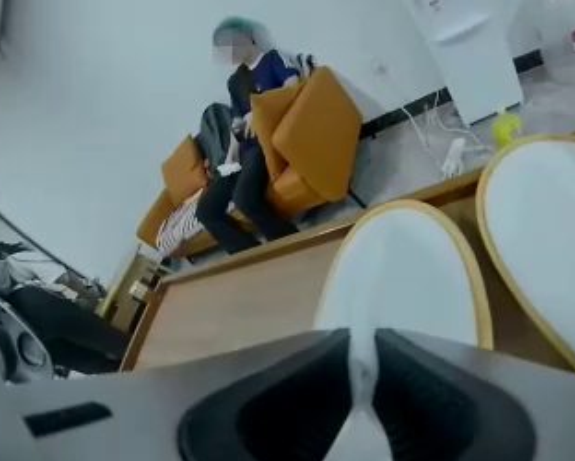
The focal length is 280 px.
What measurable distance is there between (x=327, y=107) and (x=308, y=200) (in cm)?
45.4

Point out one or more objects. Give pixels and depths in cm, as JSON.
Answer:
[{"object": "held slipper", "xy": [402, 264], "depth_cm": 15.1}]

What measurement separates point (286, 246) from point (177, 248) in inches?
75.33

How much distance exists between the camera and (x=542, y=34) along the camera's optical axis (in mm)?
648

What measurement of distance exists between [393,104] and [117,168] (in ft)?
8.454

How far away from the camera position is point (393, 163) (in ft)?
4.209

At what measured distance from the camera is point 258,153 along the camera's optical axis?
50.50 inches

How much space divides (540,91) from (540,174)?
128.8cm

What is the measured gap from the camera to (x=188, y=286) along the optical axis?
417 mm

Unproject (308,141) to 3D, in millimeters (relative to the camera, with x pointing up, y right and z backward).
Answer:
(353, 75, -1065)

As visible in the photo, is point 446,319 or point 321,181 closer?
point 446,319

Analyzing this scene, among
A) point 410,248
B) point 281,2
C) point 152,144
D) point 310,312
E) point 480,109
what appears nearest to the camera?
point 410,248

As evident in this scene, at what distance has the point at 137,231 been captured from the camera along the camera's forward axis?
2.128 m

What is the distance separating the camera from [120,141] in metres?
2.324

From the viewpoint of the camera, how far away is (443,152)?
1061 millimetres

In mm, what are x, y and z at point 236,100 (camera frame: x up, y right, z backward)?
(689, -298, -1432)

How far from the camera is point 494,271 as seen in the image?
0.129 m

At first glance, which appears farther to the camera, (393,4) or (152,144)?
(152,144)
